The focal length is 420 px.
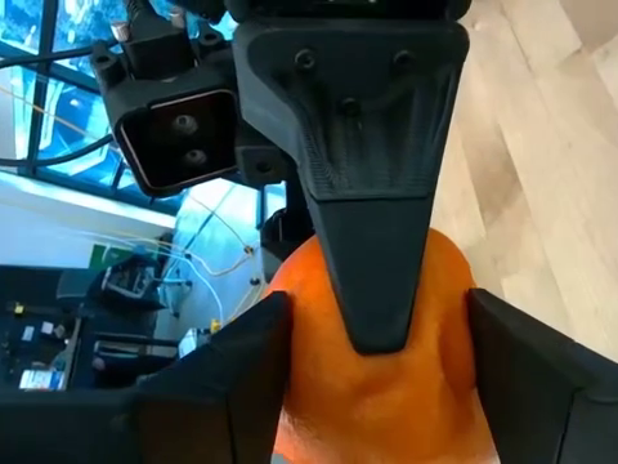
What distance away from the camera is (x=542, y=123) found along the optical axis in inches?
14.71

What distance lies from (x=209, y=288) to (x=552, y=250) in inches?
145.64

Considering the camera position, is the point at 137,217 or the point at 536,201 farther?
the point at 137,217

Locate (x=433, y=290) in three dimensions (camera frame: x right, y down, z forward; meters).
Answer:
(0.029, 0.014, 0.097)

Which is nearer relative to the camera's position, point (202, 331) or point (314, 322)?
point (314, 322)

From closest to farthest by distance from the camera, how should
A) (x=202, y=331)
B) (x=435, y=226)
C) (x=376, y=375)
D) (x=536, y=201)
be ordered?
1. (x=376, y=375)
2. (x=536, y=201)
3. (x=435, y=226)
4. (x=202, y=331)

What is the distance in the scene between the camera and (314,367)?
9.1 centimetres

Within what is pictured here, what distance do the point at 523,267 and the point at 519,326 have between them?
311 millimetres

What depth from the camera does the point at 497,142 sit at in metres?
0.413

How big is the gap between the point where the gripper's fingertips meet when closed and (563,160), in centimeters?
32.4

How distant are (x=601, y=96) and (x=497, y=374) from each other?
353mm

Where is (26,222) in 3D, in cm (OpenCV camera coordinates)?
(-268.4, -8.9, 406.4)

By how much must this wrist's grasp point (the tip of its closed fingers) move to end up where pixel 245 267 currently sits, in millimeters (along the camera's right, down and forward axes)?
(-503, 255, 3139)

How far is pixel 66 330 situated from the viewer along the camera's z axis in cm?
323.2

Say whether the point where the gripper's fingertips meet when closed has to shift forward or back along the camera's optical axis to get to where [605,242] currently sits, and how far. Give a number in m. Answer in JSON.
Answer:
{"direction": "forward", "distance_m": 0.193}

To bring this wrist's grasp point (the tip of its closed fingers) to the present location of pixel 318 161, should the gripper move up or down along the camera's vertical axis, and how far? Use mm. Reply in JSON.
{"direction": "up", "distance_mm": 37}

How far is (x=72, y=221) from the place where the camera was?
428.3 cm

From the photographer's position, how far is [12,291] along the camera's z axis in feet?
11.121

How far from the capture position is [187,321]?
4132 mm

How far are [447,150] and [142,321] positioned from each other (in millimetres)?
4048

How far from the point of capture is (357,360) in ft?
0.292

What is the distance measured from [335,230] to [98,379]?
3.823 metres

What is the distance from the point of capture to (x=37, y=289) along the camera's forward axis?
3514 mm

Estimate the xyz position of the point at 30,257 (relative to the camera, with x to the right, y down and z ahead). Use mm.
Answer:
(-2637, 241, 4044)

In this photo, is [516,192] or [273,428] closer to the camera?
[273,428]

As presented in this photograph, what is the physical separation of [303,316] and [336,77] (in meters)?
0.060

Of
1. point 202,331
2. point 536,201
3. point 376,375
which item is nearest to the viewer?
point 376,375
